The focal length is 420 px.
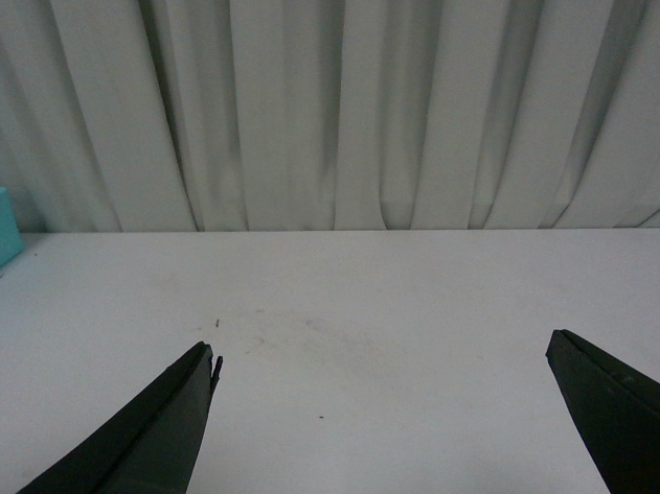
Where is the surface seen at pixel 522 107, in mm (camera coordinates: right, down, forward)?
(258, -188, 558)

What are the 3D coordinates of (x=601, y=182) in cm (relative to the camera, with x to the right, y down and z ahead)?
(40.8, -9.7, 62.1)

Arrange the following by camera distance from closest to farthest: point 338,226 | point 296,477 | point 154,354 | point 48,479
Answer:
point 48,479, point 296,477, point 154,354, point 338,226

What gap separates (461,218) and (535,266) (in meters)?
0.128

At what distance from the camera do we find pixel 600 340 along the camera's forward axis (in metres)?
0.470

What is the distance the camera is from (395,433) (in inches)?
14.43

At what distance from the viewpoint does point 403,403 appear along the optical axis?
39.6 cm

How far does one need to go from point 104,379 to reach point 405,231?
1.543 ft

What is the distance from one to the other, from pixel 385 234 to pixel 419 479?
41.0 centimetres

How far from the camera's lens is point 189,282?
1.891ft

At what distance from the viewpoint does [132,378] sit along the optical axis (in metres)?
0.424

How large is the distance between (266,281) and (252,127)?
211 mm

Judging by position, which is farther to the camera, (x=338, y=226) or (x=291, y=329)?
(x=338, y=226)

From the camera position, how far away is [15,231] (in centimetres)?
61.7

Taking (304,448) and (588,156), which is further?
(588,156)

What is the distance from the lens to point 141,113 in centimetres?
55.4

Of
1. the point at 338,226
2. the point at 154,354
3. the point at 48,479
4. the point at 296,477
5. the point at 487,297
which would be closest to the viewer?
the point at 48,479

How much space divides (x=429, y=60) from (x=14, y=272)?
0.654m

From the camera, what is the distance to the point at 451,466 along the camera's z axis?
0.340 m

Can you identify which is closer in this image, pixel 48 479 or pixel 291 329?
pixel 48 479

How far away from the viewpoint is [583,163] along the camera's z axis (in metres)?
0.618

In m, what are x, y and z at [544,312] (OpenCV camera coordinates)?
(0.268, 0.082, 0.516)

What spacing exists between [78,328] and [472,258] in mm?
543
